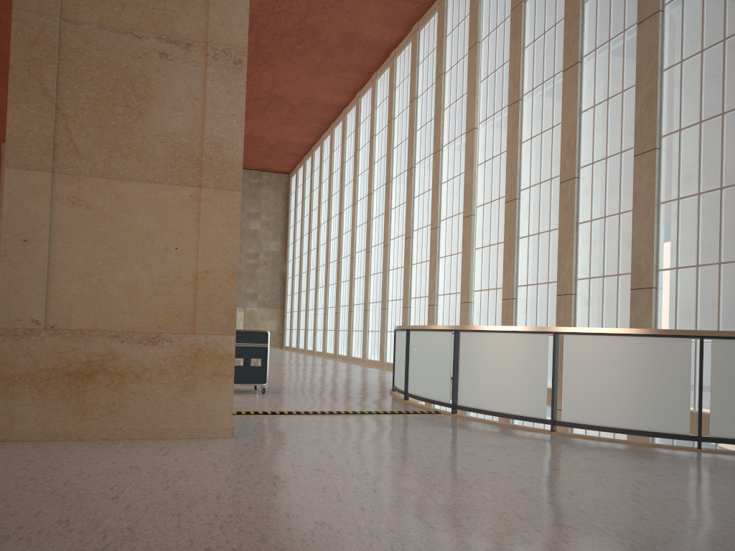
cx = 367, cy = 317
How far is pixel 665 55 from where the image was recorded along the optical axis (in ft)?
52.3

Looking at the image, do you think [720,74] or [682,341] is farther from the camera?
[720,74]

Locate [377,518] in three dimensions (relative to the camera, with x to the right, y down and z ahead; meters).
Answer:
(0.09, 1.69, 5.32)

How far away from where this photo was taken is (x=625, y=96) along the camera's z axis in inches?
681

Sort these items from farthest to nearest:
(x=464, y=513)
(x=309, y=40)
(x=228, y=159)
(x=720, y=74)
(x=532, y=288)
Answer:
(x=309, y=40) → (x=532, y=288) → (x=720, y=74) → (x=228, y=159) → (x=464, y=513)

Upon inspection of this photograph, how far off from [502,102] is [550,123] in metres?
3.62

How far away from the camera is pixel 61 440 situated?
27.3ft

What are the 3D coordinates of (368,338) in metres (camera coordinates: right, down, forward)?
(0.06, 1.26, 37.76)

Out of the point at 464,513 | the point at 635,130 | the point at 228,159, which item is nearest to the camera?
the point at 464,513

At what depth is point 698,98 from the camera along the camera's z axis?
48.9 feet

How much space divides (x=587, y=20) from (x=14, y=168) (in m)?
17.0

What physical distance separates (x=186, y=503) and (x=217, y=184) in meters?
4.95

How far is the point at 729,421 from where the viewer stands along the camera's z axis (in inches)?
363

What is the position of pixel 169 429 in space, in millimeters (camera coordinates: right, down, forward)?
(-2727, 1543, 8728)

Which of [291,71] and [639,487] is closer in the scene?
[639,487]

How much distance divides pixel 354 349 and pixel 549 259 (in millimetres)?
21641

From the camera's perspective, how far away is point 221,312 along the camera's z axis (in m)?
9.00

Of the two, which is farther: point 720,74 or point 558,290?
point 558,290

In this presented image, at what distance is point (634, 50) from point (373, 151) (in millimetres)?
22263

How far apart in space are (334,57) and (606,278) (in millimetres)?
24755

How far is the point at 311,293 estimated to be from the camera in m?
52.8

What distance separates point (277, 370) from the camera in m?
24.6

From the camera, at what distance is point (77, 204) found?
27.8 ft
